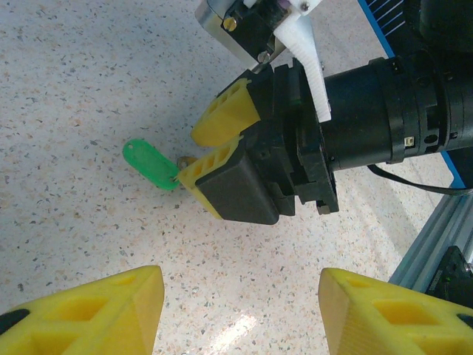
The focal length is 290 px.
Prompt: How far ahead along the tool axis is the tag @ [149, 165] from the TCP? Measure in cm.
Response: 12.3

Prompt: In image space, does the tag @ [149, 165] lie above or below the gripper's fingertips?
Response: above

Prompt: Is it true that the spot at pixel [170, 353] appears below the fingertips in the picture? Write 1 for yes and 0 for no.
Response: 1

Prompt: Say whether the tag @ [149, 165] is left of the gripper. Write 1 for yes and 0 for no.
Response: 1

